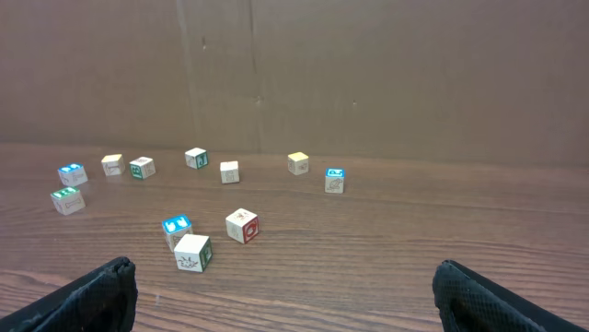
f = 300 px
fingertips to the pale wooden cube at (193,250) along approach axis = 19 cm.
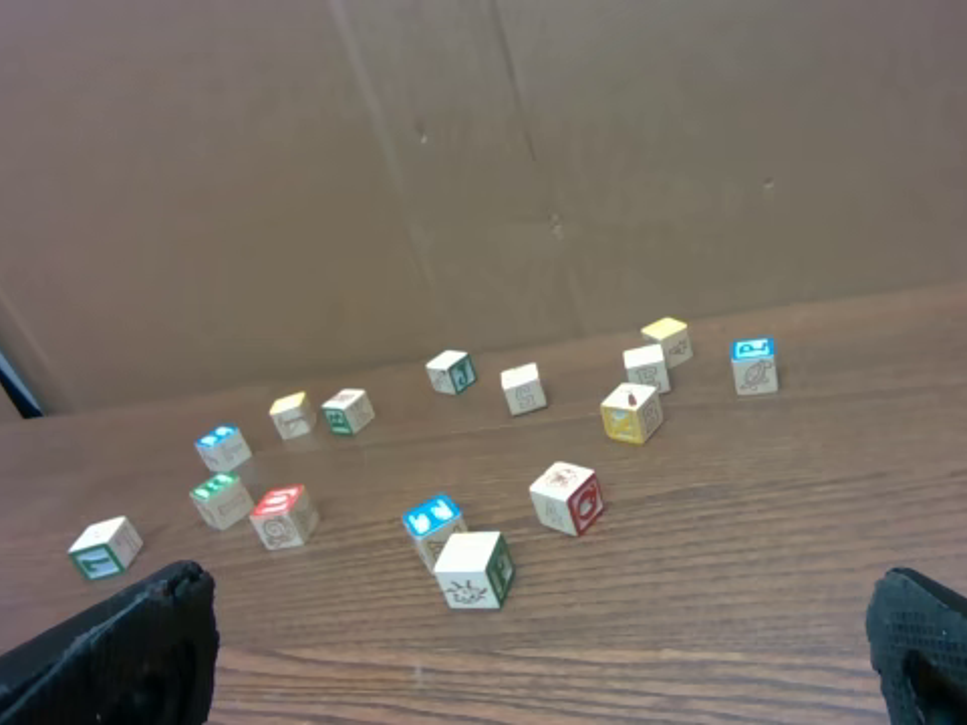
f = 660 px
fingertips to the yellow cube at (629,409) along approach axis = 32 cm.
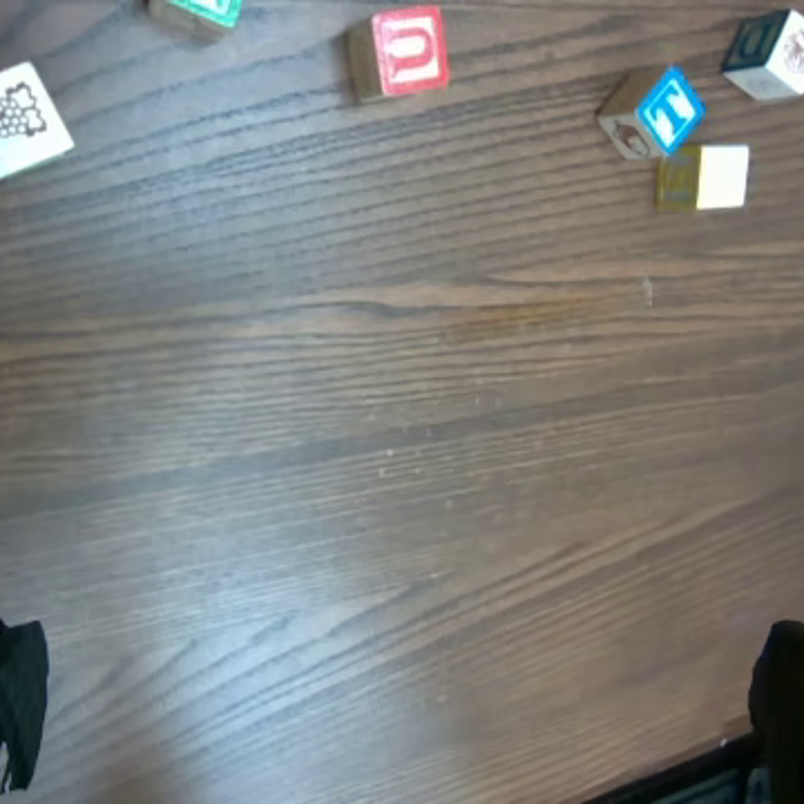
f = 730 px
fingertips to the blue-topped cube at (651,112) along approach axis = 29 cm.
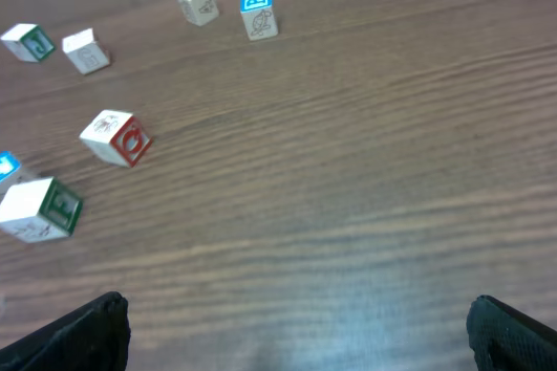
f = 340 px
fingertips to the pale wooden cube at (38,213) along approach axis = 11 cm.
